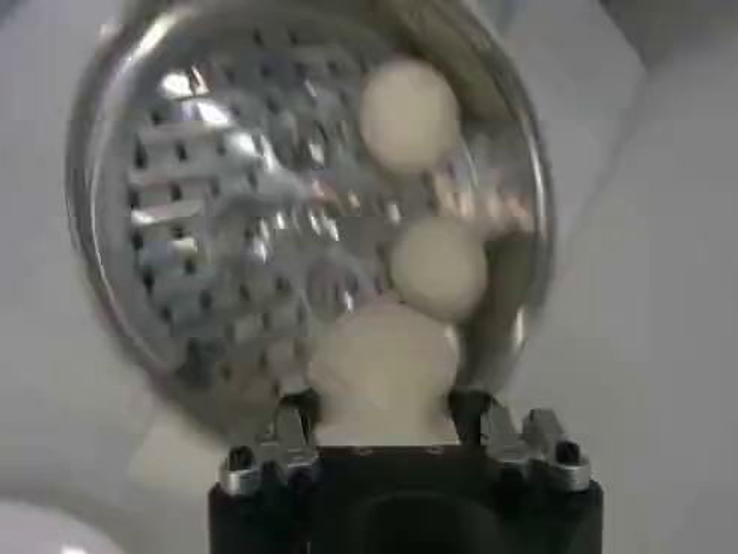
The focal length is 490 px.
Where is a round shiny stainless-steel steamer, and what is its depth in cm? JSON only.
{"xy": [241, 214], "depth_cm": 31.8}
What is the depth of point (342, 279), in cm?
34.9
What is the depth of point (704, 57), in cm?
64.0
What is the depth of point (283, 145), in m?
0.33
